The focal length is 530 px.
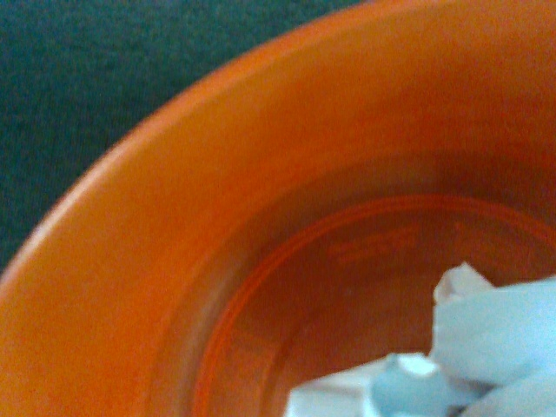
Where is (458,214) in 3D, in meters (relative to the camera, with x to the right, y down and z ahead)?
(0.031, 0.001, 0.091)

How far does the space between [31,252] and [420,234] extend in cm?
6.5

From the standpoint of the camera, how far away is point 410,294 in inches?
3.63

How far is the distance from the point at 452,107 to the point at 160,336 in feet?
0.178

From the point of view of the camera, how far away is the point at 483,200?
0.295 feet

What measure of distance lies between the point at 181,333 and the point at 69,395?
24 mm

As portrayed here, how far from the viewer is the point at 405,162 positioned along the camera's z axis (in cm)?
8.4

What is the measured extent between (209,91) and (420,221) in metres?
0.057

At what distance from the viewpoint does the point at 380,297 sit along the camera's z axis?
92mm

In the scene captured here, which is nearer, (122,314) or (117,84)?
(122,314)

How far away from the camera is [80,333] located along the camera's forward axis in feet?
0.199

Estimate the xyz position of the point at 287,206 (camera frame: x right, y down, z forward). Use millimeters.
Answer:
(1, 0, 85)

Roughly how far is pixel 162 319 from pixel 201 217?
22 millimetres

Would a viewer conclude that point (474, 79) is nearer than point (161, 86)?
Yes

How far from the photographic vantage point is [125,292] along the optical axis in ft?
0.214

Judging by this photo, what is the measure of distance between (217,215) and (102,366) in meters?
0.025

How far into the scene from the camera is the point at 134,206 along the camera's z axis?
53 millimetres

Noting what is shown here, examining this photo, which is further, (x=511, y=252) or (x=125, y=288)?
(x=511, y=252)

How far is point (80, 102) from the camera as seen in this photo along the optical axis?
9.5 cm

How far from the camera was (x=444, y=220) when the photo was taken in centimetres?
9.2

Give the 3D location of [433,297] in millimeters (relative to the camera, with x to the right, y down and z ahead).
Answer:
(27, 15, 92)
